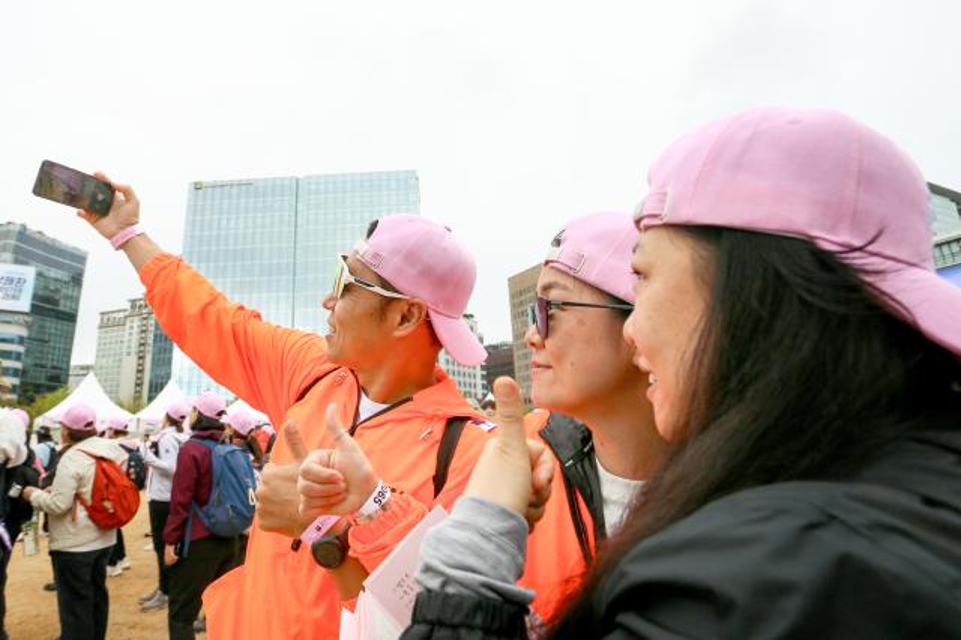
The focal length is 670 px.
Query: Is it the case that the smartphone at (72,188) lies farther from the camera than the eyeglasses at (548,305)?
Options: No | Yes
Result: Yes
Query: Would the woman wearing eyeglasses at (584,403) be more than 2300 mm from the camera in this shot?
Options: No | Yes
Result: No
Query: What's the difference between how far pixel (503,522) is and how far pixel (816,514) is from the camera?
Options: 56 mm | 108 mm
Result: 108 mm
